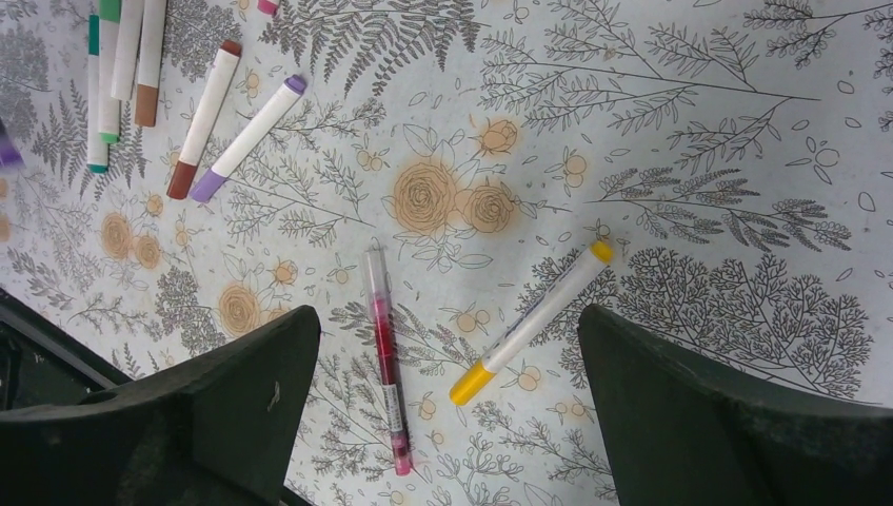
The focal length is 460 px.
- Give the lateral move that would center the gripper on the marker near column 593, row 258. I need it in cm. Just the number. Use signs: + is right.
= 7.2
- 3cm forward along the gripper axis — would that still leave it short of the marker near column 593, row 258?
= yep
